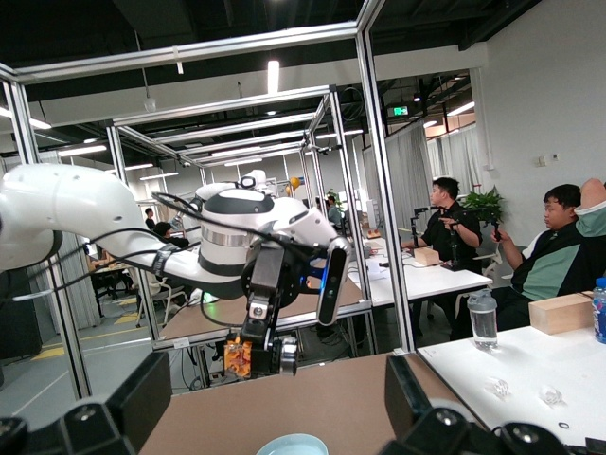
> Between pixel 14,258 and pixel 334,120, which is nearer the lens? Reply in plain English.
Pixel 14,258 is in front.
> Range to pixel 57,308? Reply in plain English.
Estimated at 122 centimetres.
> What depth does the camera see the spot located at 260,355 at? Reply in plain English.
Estimated at 48 centimetres.
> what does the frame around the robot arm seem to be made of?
silvery metal, likely aluminum
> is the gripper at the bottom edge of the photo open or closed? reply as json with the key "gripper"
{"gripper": "open"}
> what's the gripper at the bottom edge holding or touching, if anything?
nothing
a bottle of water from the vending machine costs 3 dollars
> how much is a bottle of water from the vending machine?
3 dollars
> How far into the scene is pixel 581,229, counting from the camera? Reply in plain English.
It's roughly 203 centimetres from the lens.
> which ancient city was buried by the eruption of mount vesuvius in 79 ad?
the roman city of pompeii was buried by the eruption.
